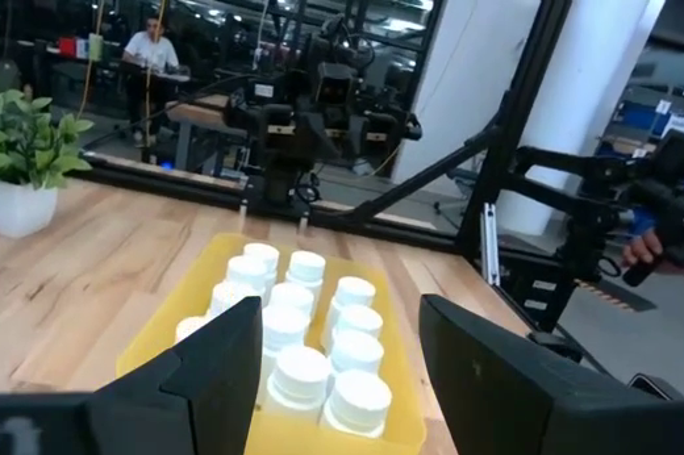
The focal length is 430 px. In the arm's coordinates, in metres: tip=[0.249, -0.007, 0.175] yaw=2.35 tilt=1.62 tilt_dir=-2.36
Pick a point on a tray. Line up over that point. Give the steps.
Tray: at (293, 446)
Where the gripper would land: below the image
Gap right in the image ~ 0.010 m
Gap up in the image ~ 0.088 m
Image right, in the arm's axes = (cos(yaw), sin(yaw)) = (cos(2.35), sin(2.35)) = (-0.703, 0.711)
Image up, in the arm's axes = (-sin(yaw), cos(yaw)) = (-0.711, -0.703)
Move = gap right * image right + gap up * image up = 0.010 * (-0.703, 0.711) + 0.088 * (-0.711, -0.703) = (-0.070, -0.055) m
Goal = tip + move = (0.249, -0.007) + (-0.070, -0.055) = (0.179, -0.062) m
Length of the move = sqrt((-0.070)**2 + (-0.055)**2) = 0.089 m
Already lined up (within 0.02 m)? 0.089 >= 0.02, so no
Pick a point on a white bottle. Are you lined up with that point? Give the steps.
White bottle: at (358, 405)
Where the gripper would land: below the image
Gap right in the image ~ 0.045 m
Gap up in the image ~ 0.111 m
Image right, in the arm's axes = (cos(yaw), sin(yaw)) = (cos(2.35), sin(2.35)) = (-0.703, 0.711)
Image up, in the arm's axes = (-sin(yaw), cos(yaw)) = (-0.711, -0.703)
Move = gap right * image right + gap up * image up = 0.045 * (-0.703, 0.711) + 0.111 * (-0.711, -0.703) = (-0.111, -0.046) m
Goal = tip + move = (0.249, -0.007) + (-0.111, -0.046) = (0.138, -0.053) m
Length of the move = sqrt((-0.111)**2 + (-0.046)**2) = 0.120 m
Lined up (within 0.02 m)? 0.120 >= 0.02, so no
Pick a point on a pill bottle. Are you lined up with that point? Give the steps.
Pill bottle: at (358, 353)
Where the gripper would land: below the image
Gap right in the image ~ 0.049 m
Gap up in the image ~ 0.162 m
Image right, in the arm's axes = (cos(yaw), sin(yaw)) = (cos(2.35), sin(2.35)) = (-0.703, 0.711)
Image up, in the arm's axes = (-sin(yaw), cos(yaw)) = (-0.711, -0.703)
Move = gap right * image right + gap up * image up = 0.049 * (-0.703, 0.711) + 0.162 * (-0.711, -0.703) = (-0.150, -0.079) m
Goal = tip + move = (0.249, -0.007) + (-0.150, -0.079) = (0.099, -0.086) m
Length of the move = sqrt((-0.150)**2 + (-0.079)**2) = 0.170 m
Lined up (within 0.02 m)? 0.170 >= 0.02, so no
